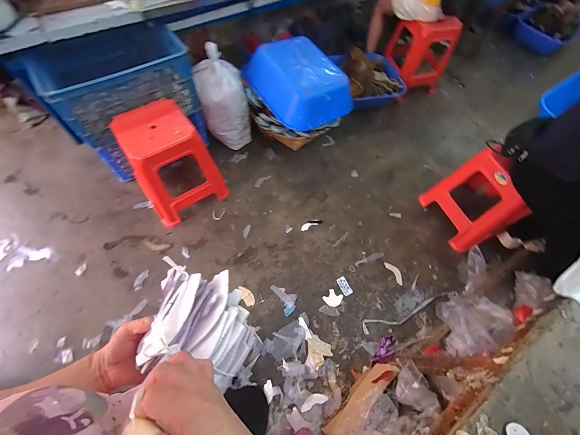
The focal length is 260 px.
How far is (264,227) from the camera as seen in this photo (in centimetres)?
145.1

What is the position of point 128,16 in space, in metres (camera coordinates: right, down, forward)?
(-0.721, -0.896, 1.146)

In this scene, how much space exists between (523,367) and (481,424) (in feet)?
0.546

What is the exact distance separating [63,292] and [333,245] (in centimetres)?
135.4

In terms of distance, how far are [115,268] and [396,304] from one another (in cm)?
142.2

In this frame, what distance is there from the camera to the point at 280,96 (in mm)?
1500

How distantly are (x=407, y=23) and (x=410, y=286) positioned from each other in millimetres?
1734

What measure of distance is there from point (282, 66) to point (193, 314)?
4.962 feet

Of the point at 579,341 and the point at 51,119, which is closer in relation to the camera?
the point at 579,341

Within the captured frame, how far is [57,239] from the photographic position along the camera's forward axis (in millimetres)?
1356

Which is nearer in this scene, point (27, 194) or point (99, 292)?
point (99, 292)

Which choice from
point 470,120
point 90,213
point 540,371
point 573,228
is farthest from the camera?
point 470,120

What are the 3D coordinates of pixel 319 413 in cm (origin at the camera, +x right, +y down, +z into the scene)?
(12.3, 81.2, 106.2)

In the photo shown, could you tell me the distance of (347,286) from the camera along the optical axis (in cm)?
132.0

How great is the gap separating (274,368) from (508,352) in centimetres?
85.7

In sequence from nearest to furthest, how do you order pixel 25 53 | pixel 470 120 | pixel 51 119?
pixel 25 53
pixel 51 119
pixel 470 120

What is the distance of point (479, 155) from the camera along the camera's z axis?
1.215 metres

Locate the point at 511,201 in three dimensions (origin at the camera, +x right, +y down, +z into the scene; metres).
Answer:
(0.972, -0.071, 1.128)

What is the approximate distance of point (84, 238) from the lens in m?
1.372

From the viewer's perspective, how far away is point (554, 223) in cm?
118.5

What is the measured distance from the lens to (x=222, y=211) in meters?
1.467

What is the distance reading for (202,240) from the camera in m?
1.406

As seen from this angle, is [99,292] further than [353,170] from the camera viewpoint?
No
